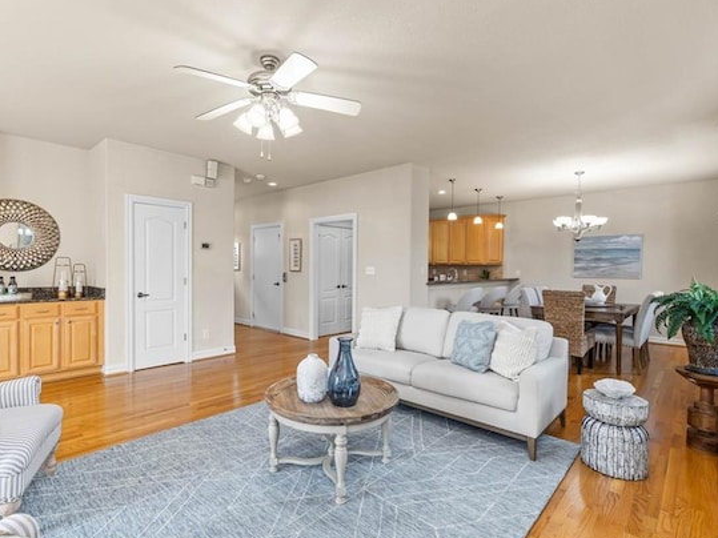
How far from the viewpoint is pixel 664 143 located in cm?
446

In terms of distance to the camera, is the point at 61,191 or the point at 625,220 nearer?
the point at 61,191

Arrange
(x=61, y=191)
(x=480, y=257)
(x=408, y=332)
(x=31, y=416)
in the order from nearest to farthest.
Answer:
(x=31, y=416) → (x=408, y=332) → (x=61, y=191) → (x=480, y=257)

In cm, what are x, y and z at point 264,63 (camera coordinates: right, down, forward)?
(-63, -136, 255)

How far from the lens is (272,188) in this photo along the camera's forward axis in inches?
273

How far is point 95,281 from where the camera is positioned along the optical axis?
4511 millimetres

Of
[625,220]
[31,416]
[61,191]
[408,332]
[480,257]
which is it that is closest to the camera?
[31,416]

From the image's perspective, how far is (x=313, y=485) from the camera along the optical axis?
89.0 inches

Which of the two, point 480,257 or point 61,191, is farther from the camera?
point 480,257

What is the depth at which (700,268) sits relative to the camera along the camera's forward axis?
6437 mm

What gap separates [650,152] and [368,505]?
5.09m

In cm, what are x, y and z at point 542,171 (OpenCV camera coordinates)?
(262, -141, 575)

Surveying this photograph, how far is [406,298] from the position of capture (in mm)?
5266

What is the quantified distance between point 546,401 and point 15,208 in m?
5.52

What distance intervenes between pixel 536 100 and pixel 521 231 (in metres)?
5.35

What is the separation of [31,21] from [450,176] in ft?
16.9

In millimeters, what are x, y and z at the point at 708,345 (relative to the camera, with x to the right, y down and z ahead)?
(2413, 529, 2856)

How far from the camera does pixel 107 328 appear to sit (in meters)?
4.31

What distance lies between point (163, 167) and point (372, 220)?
2828 mm

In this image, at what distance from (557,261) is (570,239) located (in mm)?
485

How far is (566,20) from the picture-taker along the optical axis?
2.21 meters

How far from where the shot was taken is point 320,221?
6.37 metres
